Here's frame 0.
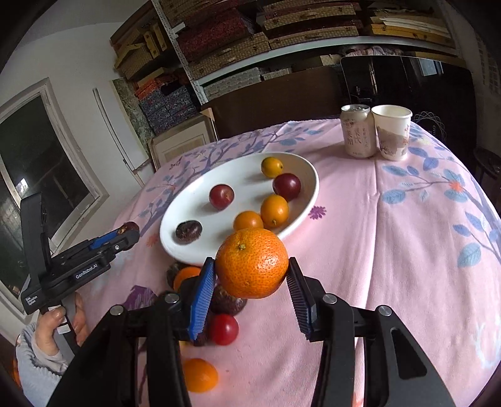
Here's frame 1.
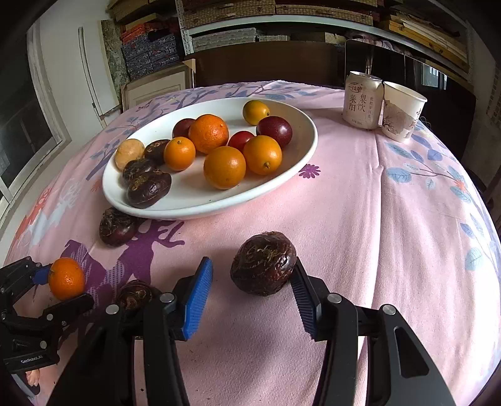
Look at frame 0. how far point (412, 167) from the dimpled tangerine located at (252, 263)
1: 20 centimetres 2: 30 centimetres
2: 30 centimetres
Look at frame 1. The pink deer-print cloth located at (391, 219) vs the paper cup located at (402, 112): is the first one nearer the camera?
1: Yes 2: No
1: Yes
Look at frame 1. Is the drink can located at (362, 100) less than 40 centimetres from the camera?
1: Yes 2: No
1: Yes
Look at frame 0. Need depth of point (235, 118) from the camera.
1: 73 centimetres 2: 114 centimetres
2: 114 centimetres
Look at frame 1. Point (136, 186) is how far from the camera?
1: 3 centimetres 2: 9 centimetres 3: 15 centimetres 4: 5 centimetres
3: 15 centimetres
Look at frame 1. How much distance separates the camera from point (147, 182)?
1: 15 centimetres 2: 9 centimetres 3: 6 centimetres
1: 15 centimetres
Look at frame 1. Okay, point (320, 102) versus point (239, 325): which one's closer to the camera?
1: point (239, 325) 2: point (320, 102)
1: point (239, 325)
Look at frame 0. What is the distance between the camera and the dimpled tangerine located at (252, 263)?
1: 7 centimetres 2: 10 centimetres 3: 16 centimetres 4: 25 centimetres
2: 10 centimetres
